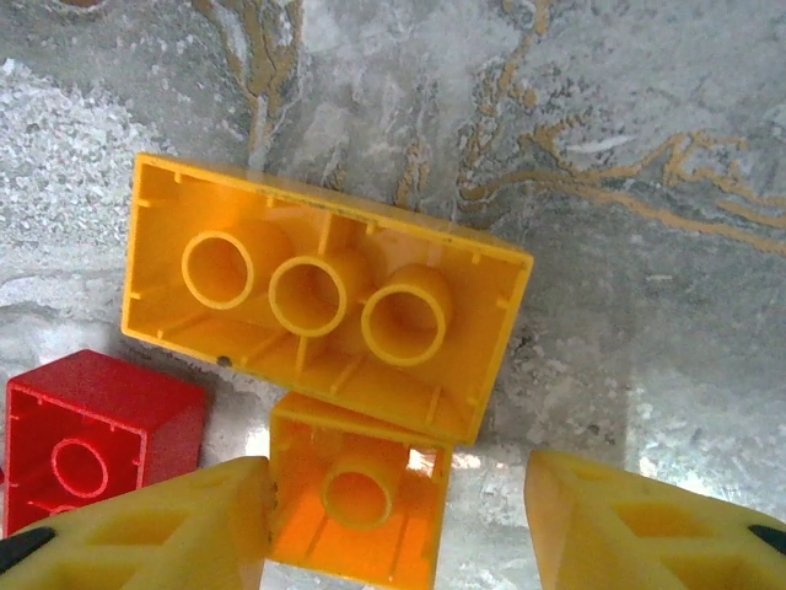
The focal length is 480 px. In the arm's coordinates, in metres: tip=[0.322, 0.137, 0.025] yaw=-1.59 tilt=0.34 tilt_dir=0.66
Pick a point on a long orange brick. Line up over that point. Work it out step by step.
Long orange brick: at (326, 307)
Spot straight below the gripper: (400, 477)
Gap right in the image ~ -0.013 m
Gap up in the image ~ 0.034 m
Image right, in the arm's axes = (cos(yaw), sin(yaw)) = (cos(-1.59), sin(-1.59)) = (-0.019, -1.000)
Image up, in the arm's axes = (-sin(yaw), cos(yaw)) = (1.000, -0.019)
Move = gap right * image right + gap up * image up = -0.013 * (-0.019, -1.000) + 0.034 * (1.000, -0.019) = (0.034, 0.012) m
Goal = tip + move = (0.322, 0.137) + (0.034, 0.012) = (0.356, 0.149) m
Length of the move = sqrt(0.034**2 + 0.012**2) = 0.036 m
Lined up already (within 0.02 m)? 0.036 >= 0.02, so no
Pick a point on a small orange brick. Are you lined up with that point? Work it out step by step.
Small orange brick: at (356, 504)
Spot straight below the gripper: (400, 477)
Gap right in the image ~ -0.008 m
Gap up in the image ~ -0.003 m
Image right, in the arm's axes = (cos(yaw), sin(yaw)) = (cos(-1.59), sin(-1.59)) = (-0.019, -1.000)
Image up, in the arm's axes = (-sin(yaw), cos(yaw)) = (1.000, -0.019)
Move = gap right * image right + gap up * image up = -0.008 * (-0.019, -1.000) + (-0.003) * (1.000, -0.019) = (-0.003, 0.008) m
Goal = tip + move = (0.322, 0.137) + (-0.003, 0.008) = (0.319, 0.145) m
Length of the move = sqrt((-0.003)**2 + 0.008**2) = 0.009 m
Lined up (within 0.02 m)? 0.009 < 0.02, so yes
